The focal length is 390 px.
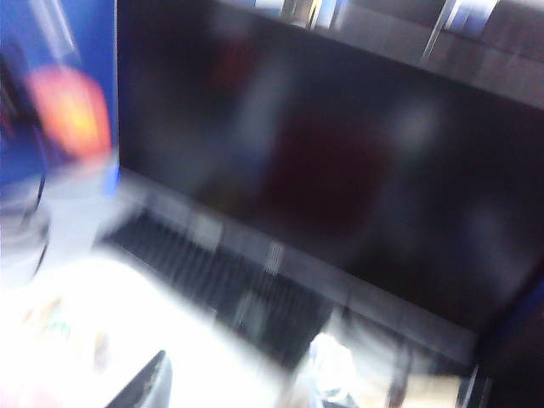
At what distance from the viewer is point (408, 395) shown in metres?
0.555

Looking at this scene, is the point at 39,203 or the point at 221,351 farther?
the point at 39,203

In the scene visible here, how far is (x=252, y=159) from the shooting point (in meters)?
0.535

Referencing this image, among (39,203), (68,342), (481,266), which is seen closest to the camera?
(481,266)

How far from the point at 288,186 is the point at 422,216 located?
6.96 inches

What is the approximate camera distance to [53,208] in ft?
2.591

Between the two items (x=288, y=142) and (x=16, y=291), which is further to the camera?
(x=16, y=291)

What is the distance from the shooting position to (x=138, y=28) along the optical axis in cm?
51.4

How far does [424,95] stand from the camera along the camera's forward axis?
0.417 meters

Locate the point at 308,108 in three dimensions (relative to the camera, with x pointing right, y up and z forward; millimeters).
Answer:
(39, 115, 471)

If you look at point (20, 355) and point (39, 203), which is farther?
point (39, 203)

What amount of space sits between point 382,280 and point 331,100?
0.260 m

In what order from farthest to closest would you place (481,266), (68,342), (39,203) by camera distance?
(39,203) > (68,342) > (481,266)

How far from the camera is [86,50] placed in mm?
771

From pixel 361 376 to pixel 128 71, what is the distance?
0.579 metres

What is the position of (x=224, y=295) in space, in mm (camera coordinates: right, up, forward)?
(-88, -157, 654)

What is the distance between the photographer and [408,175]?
18.16 inches

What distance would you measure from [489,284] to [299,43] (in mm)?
373

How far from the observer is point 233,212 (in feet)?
1.942

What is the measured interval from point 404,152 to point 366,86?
0.289 feet

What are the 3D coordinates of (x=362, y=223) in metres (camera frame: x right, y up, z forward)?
(0.114, -0.028, 0.514)

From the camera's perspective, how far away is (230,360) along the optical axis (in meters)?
0.600

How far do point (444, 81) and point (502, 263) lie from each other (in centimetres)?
22.9
